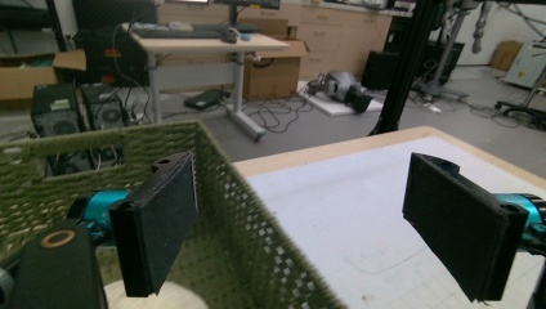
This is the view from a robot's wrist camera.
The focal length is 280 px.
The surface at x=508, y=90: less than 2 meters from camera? no
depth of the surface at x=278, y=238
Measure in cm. About 21.6 centimeters from the camera.
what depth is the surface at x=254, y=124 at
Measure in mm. I'd say 1977 millimeters.
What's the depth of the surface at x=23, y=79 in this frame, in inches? About 74.2 inches from the camera.
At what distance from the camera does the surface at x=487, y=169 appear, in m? Looks like 0.582 meters.
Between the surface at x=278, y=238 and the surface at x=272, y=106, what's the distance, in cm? ~234.3 centimeters
